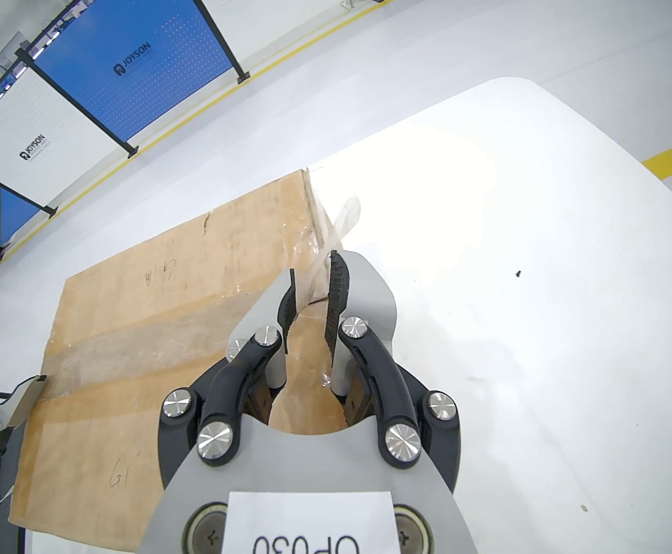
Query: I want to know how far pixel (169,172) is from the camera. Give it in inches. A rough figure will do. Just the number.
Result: 80
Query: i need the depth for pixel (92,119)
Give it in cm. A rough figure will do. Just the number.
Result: 222
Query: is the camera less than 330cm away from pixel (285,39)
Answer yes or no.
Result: yes
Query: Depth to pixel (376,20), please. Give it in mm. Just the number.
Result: 2051
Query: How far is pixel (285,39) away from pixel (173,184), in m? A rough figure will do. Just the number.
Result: 1.68
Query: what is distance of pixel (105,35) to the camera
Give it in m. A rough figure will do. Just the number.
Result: 1.78
